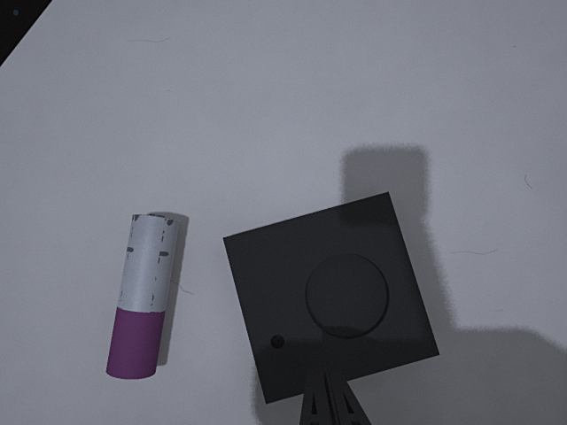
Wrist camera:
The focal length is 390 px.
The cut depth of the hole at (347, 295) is 0.005 m.
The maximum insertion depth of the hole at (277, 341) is 0.008 m.
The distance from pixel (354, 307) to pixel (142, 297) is 0.094 m.
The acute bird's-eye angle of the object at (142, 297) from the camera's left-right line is 83°.
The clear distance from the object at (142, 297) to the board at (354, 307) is 0.022 m.
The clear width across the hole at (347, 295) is 0.038 m.
